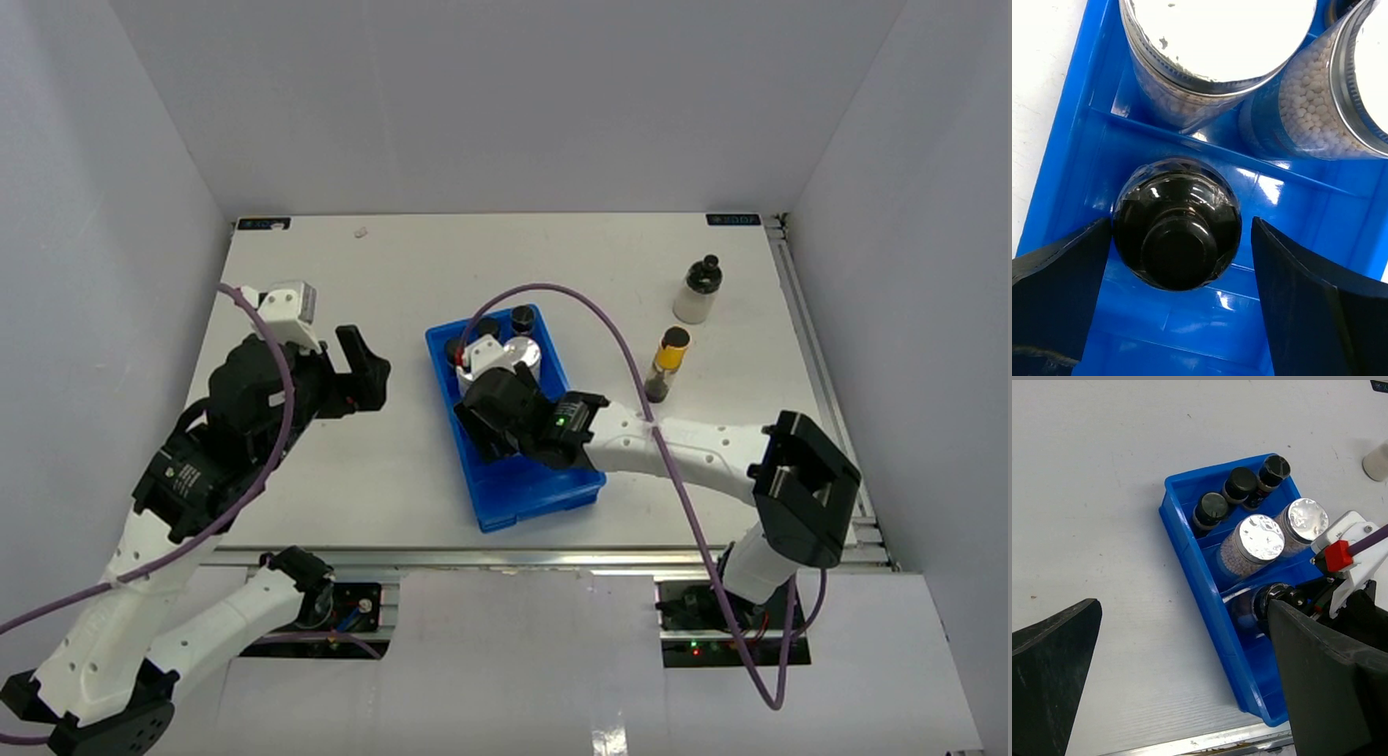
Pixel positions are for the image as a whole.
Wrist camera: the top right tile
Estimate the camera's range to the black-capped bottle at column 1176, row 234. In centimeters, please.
Roughly 9.9 cm
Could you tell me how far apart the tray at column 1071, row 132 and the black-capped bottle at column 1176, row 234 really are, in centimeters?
Roughly 8.7 cm
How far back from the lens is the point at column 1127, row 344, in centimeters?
Roughly 24.1 cm
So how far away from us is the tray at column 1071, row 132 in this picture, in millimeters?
Roughly 151 mm
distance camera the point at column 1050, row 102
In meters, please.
Roughly 0.226 m
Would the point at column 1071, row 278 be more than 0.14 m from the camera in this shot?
No
